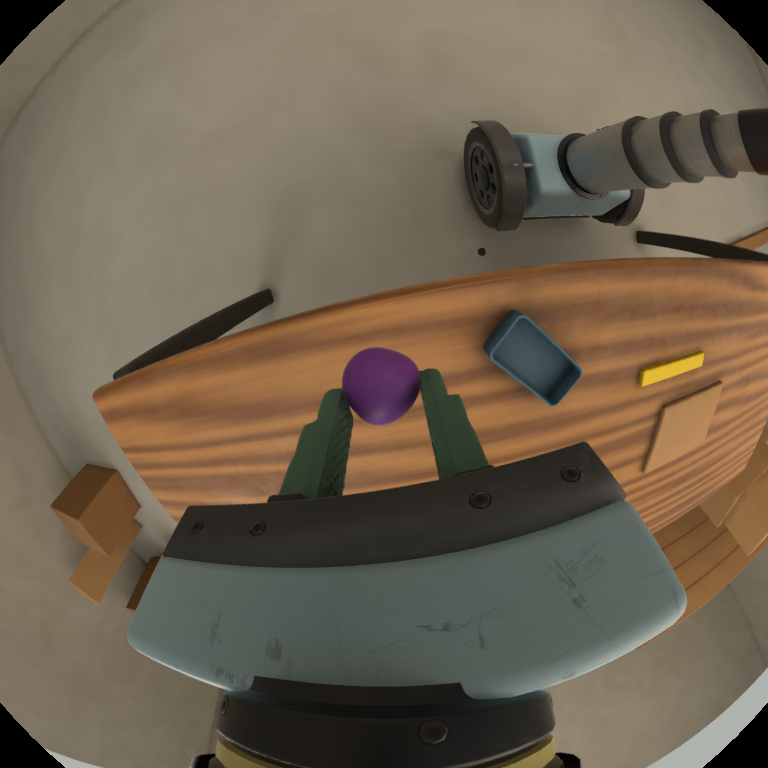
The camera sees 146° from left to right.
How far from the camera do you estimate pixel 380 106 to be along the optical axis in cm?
74.3

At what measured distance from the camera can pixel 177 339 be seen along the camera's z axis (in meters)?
0.520

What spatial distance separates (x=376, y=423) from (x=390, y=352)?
33 mm

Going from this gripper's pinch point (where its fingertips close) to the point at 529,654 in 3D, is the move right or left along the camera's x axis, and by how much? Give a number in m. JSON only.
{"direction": "right", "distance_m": 0.020}

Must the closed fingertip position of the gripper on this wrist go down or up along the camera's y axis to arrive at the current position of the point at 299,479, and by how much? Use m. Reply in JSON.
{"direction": "down", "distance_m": 0.025}

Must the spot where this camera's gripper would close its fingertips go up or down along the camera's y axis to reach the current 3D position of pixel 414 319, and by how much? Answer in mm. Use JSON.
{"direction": "up", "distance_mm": 73}

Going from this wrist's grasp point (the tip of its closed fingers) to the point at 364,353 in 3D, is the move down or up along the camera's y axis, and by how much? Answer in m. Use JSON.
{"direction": "up", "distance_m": 0.020}

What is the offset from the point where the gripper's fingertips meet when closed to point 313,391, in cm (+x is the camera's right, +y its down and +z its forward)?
(-8.3, 0.3, 19.3)

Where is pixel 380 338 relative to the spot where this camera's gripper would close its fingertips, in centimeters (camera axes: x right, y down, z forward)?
(-0.4, -5.4, 16.4)

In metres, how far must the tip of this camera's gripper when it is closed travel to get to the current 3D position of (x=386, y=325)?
0.171

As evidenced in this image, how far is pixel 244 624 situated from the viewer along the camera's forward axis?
0.038m

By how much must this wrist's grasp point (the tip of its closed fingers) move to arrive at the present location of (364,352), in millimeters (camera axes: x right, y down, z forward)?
(-9, -21, -13)

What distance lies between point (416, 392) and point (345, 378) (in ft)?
0.111

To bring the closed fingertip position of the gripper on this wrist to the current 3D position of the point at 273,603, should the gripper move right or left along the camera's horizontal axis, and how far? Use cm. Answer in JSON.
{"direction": "left", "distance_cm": 2.0}

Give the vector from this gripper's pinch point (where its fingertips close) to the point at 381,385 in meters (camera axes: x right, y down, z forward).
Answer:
(-0.001, -0.005, -0.024)

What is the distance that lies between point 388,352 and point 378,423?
3.3cm

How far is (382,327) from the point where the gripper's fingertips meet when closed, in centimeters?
17.1

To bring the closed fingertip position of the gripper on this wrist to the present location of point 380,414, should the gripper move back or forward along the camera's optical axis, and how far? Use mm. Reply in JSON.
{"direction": "back", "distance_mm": 20}

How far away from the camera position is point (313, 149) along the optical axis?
81.9cm

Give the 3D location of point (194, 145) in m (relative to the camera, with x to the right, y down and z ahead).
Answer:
(-0.757, -0.953, 0.759)
